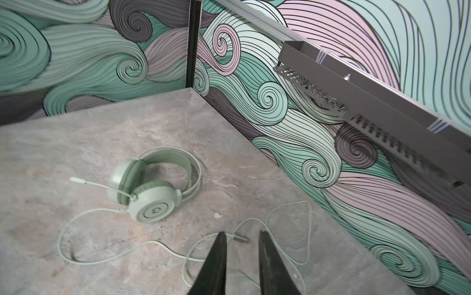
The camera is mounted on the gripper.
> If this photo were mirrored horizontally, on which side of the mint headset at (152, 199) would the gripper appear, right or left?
left
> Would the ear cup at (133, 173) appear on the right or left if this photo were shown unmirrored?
left
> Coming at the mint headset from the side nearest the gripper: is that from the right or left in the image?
right
